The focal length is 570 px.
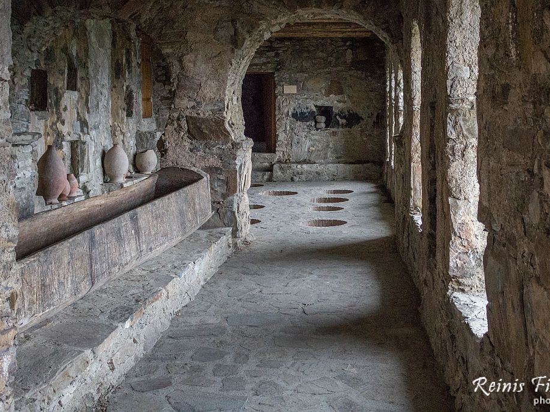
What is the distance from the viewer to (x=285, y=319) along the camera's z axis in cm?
376

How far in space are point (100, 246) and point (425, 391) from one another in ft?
5.77

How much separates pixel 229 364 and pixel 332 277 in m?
1.82

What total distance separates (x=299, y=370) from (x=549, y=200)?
1.94 metres

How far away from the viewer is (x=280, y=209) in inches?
310

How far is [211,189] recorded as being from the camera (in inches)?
215

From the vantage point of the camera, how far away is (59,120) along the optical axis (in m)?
6.64

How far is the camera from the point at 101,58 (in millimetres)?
7759

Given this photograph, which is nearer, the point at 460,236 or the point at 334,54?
the point at 460,236

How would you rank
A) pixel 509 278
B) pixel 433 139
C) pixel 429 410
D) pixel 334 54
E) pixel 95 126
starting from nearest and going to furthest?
pixel 509 278 < pixel 429 410 < pixel 433 139 < pixel 95 126 < pixel 334 54

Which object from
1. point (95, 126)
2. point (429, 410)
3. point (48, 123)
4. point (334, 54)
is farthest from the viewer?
point (334, 54)

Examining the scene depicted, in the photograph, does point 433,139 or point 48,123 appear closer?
point 433,139

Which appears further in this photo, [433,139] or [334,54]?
[334,54]

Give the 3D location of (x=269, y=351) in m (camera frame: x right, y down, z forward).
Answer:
(-0.03, 0.83, 3.25)

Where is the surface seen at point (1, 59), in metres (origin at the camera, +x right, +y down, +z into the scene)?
(-0.91, -0.49, 1.93)

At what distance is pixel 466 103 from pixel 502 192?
129cm

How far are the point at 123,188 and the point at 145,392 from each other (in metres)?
1.76

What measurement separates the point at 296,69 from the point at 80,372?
965cm

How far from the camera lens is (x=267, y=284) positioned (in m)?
4.54

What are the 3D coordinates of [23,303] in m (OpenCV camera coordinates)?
(-1.01, 0.39, 2.30)

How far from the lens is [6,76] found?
77.2 inches

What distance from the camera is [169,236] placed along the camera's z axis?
397 cm

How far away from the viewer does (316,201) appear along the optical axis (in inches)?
342
